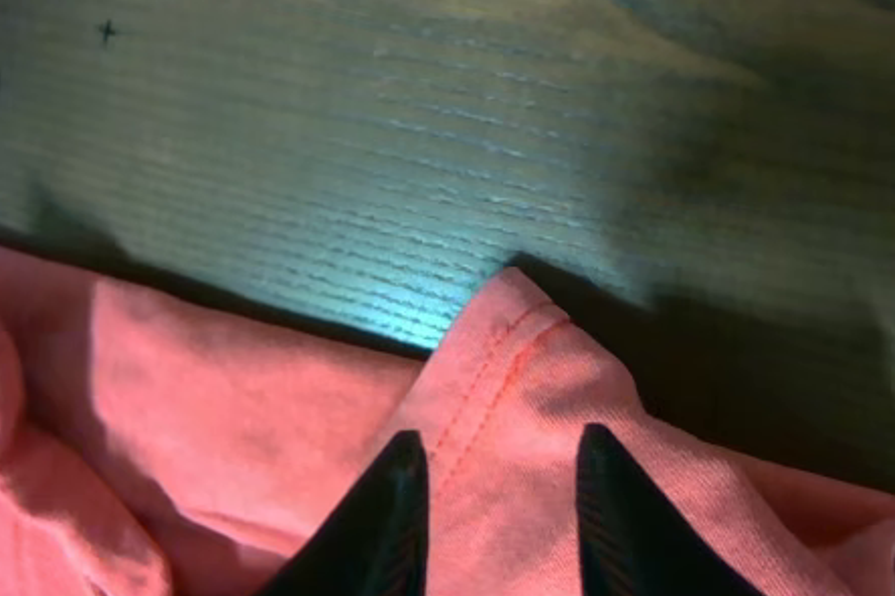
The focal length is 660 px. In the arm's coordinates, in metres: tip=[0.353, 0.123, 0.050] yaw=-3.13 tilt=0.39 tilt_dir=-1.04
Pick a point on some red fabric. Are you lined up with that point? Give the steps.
Red fabric: pixel (120, 437)
Going straight down, the gripper lands at: (539, 387)
Gap right in the image ≈ -0.105 m
Gap up in the image ≈ -0.022 m
Image right, in the arm's axes = (cos(yaw), sin(yaw)) = (cos(-3.13), sin(-3.13)) = (-1.000, -0.012)
Image up, in the arm's axes = (-sin(yaw), cos(yaw)) = (0.012, -1.000)
Move = gap right * image right + gap up * image up = -0.105 * (-1.000, -0.012) + (-0.022) * (0.012, -1.000) = (0.105, 0.023) m
New position = tip + move = (0.353, 0.123) + (0.105, 0.023) = (0.458, 0.146) m
Length of the move = sqrt(0.105^2 + 0.023^2) = 0.107 m
Lined up (within 0.02 m)? 0.107 >= 0.02, so no
